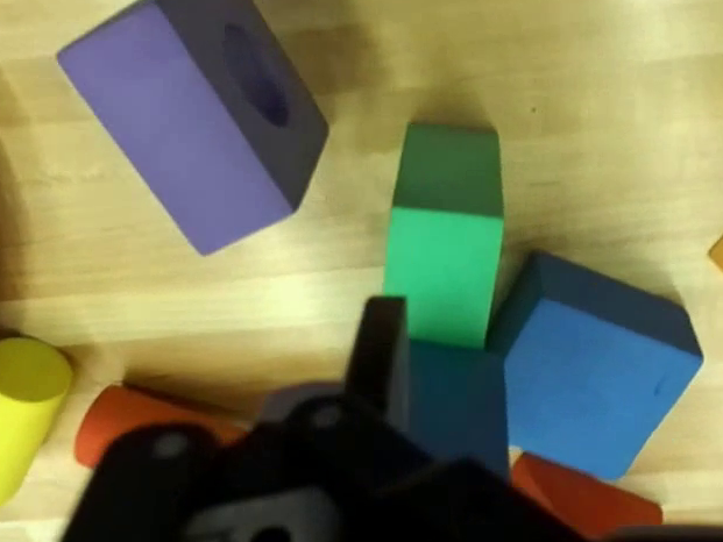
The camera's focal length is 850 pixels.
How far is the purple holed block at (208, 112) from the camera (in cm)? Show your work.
Real span ≈ 7.5 cm
Opposite edges: (137, 3), (279, 221)
Span in pixels = √((279 - 137)² + (221 - 3)²) = 260 px
Distance = focal length · real span / span in pixels = 850 · 7.5 / 260 = 24.5 cm
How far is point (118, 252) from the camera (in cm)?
36.3
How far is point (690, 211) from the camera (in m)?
0.355
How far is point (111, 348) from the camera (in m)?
0.387
